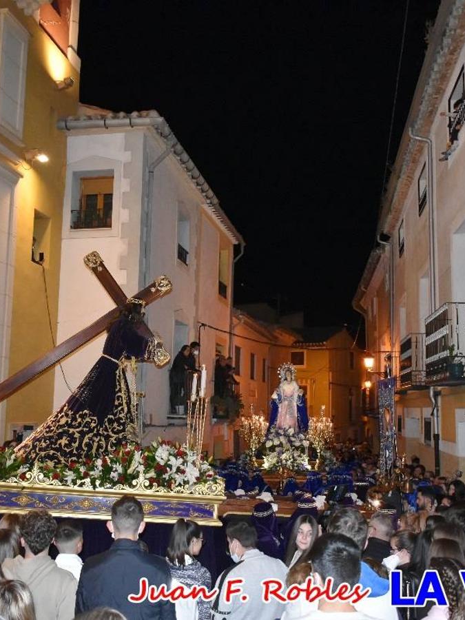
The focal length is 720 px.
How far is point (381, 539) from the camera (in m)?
5.402
